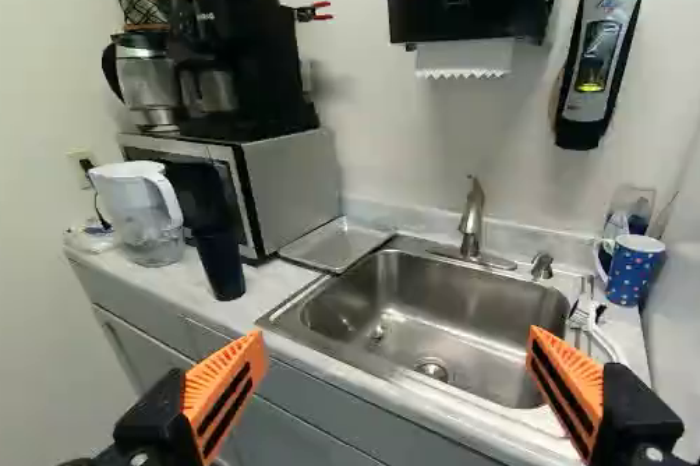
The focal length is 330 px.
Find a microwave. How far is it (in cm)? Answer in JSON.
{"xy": [274, 187], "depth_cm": 86.5}
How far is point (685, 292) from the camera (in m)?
0.52
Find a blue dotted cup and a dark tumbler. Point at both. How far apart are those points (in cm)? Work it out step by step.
Blue dotted cup: at (639, 254), depth ≈ 66.5 cm
Dark tumbler: at (215, 243), depth ≈ 67.9 cm
Gap across the image ≈ 85.7 cm
Depth gap = 67.9 − 66.5 = 1.4 cm
Straight-line distance = √(gap across the image² + depth gap²) = √(85.7² + 1.4²) = 85.7 cm
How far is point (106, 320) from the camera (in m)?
1.05
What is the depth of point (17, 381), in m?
0.96
